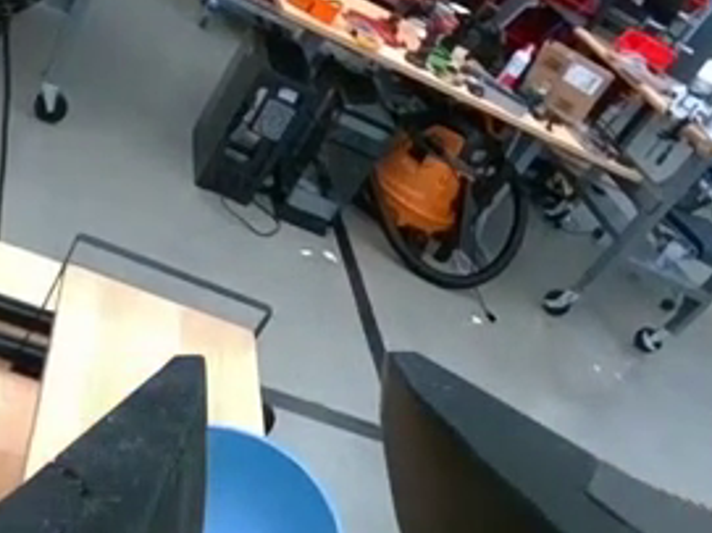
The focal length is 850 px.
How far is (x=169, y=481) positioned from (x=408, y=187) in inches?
137.30

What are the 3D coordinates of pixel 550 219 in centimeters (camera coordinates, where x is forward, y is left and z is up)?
(483.6, -101.5, 25.8)

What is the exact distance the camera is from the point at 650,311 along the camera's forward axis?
468.6 centimetres

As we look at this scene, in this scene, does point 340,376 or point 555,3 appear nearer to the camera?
point 340,376

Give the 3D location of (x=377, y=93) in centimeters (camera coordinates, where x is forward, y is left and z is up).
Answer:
(336.3, -6.9, 67.3)

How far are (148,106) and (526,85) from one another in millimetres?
1602

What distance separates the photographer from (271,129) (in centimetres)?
312.0

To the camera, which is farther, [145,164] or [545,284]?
[545,284]

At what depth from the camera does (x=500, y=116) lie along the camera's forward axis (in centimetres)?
342.7

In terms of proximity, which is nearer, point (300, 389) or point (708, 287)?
point (300, 389)

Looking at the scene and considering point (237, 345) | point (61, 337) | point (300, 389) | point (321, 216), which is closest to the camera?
point (61, 337)

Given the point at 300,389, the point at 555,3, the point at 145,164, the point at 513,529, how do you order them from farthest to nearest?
the point at 555,3 > the point at 145,164 > the point at 300,389 > the point at 513,529

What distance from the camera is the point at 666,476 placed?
3393mm

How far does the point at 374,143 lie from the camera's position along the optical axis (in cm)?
329.9

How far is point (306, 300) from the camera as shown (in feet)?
9.651

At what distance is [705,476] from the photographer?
357.0 centimetres

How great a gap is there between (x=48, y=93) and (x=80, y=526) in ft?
10.177

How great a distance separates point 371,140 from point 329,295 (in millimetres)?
640

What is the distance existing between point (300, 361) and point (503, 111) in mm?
1404

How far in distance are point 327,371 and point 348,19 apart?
4.446 feet

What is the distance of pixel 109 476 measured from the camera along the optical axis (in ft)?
0.226

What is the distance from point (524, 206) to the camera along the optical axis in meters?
3.786

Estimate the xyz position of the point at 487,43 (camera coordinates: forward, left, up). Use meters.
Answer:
(3.709, -0.534, 0.940)
